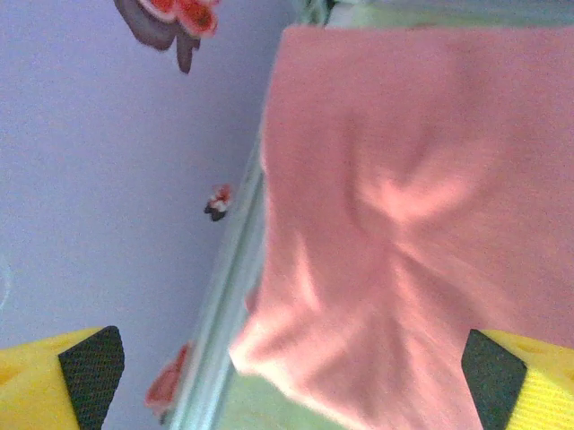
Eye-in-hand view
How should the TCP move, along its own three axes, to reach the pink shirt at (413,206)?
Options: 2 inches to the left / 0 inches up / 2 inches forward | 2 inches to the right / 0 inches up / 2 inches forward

2 inches to the right / 0 inches up / 2 inches forward

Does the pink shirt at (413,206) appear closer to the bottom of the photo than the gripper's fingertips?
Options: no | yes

no

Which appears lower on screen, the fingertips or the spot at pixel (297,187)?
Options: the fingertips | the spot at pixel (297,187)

the fingertips

